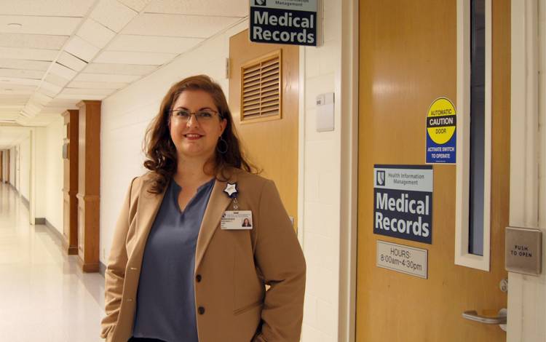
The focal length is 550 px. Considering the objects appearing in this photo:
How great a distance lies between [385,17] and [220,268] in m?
1.38

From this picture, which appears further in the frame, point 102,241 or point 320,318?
point 102,241

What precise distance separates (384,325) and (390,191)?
0.59 m

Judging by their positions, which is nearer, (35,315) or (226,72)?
(226,72)

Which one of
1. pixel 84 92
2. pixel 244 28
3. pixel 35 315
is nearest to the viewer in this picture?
pixel 244 28

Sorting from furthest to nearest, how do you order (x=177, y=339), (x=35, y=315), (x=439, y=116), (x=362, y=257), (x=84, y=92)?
(x=84, y=92), (x=35, y=315), (x=362, y=257), (x=439, y=116), (x=177, y=339)

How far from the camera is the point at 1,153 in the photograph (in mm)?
42594

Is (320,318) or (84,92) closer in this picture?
(320,318)

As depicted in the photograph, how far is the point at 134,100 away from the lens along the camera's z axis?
641 cm

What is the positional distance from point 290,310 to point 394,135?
96 cm

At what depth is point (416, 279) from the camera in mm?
2232

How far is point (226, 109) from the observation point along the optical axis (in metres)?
1.90

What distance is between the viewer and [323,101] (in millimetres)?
2742

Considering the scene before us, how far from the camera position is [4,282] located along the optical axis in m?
7.29

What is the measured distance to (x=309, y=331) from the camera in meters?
2.93

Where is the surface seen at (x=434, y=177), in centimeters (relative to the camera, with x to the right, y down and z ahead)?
(62, 3, 213)

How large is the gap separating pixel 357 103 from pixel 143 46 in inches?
96.3

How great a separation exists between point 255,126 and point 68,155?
6753mm

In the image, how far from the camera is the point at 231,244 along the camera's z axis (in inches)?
68.2

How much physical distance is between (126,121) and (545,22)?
572cm

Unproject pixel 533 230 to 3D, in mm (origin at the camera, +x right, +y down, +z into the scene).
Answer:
(786, 179, 1670)

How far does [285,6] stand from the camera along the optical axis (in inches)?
105

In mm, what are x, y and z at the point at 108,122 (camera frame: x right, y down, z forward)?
(-2364, -694, 7930)
